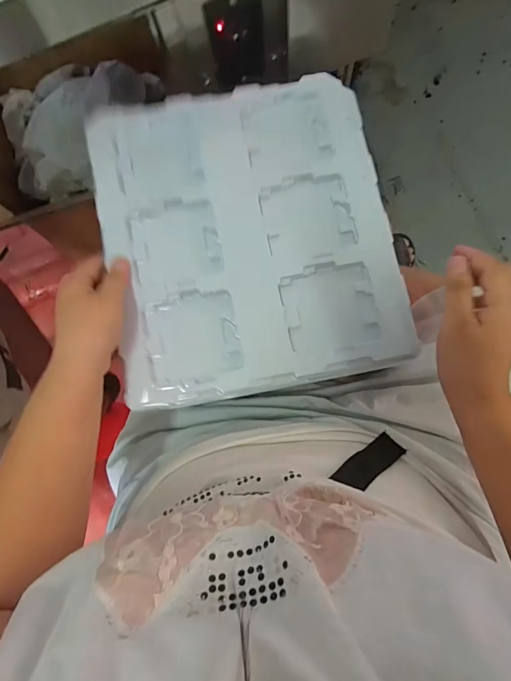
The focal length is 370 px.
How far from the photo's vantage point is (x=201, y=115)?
399 millimetres

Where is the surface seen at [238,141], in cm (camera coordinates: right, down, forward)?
(-1.8, -21.3, 39.9)

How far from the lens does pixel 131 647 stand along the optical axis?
15.2 cm

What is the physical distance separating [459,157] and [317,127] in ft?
2.707

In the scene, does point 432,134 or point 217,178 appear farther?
point 432,134

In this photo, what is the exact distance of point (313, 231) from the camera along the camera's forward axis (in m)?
0.386

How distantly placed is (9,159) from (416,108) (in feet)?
3.399

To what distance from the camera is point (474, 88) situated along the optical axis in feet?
3.403

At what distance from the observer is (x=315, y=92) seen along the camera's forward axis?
404mm

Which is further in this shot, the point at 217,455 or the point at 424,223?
the point at 424,223

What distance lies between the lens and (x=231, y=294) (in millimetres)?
373

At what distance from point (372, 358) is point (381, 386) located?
84 mm

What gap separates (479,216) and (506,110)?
312mm

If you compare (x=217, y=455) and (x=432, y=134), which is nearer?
(x=217, y=455)

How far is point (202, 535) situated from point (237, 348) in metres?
0.195

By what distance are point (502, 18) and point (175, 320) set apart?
52.31 inches

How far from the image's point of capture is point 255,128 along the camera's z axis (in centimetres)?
40.2

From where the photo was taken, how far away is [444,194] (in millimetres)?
1007

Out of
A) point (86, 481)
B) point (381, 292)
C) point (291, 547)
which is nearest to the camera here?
point (291, 547)

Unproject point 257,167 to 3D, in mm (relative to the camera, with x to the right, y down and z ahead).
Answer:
(2, -185, 397)

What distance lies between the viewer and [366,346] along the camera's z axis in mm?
367

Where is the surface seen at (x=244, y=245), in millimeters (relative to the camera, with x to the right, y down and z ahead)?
(-11, -97, 381)

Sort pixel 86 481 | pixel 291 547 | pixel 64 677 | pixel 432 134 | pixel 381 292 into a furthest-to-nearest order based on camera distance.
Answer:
pixel 432 134 > pixel 381 292 > pixel 86 481 > pixel 291 547 > pixel 64 677
